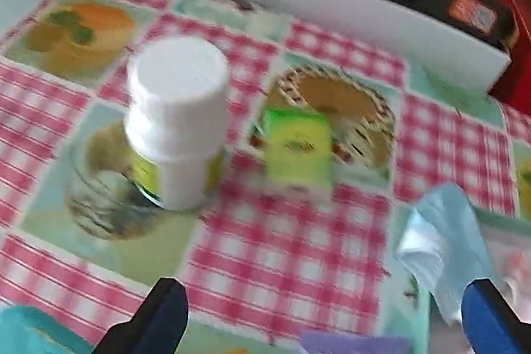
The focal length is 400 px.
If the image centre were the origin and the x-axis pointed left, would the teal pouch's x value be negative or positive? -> Positive.
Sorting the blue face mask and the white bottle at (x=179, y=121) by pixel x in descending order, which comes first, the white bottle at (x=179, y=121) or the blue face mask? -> The blue face mask.
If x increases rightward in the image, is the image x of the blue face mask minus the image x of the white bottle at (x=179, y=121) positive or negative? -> Positive.
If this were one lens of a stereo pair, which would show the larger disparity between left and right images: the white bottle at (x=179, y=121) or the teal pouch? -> The teal pouch.
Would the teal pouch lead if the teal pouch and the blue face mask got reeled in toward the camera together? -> Yes.
